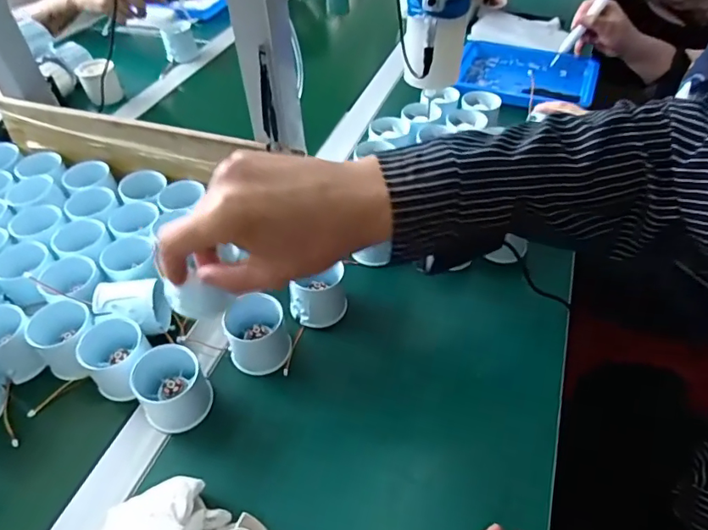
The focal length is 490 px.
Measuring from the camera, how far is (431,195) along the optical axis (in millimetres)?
304

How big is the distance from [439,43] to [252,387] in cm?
34.8

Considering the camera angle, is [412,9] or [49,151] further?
[49,151]

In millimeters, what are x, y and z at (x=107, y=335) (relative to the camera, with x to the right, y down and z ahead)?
(-215, 62, 431)

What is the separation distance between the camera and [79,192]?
55.5 cm

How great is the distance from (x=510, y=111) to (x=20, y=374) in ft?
2.337

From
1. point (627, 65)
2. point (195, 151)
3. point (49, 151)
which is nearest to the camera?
point (195, 151)

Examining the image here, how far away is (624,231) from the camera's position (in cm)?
36.9

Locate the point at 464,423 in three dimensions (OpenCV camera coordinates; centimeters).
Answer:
(10.2, 14.6, 45.4)

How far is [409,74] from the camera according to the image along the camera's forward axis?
0.479 metres

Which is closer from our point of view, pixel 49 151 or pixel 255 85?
pixel 255 85

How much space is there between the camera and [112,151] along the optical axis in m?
0.587

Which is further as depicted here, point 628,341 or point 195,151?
point 628,341

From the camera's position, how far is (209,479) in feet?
1.225

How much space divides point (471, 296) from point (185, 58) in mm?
710

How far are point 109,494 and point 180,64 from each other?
2.413 feet

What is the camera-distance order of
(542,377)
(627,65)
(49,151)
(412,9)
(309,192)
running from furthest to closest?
(627,65), (49,151), (542,377), (412,9), (309,192)

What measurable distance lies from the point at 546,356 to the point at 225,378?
1.032 feet

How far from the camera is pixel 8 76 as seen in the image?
1.902ft

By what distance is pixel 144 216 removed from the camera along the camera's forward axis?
21.36 inches

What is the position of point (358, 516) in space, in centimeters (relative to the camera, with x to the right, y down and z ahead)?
(0.3, 18.7, 36.5)

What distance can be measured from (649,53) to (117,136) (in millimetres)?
820

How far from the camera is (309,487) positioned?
1.226 ft
